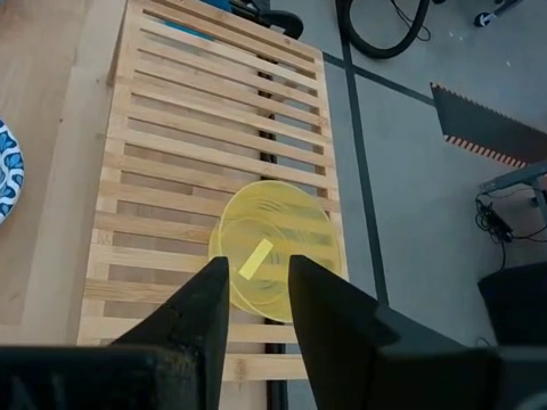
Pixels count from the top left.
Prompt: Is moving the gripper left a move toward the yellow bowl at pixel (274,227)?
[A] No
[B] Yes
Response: [A] No

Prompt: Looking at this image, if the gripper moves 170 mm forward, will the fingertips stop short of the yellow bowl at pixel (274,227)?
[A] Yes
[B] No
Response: [A] Yes

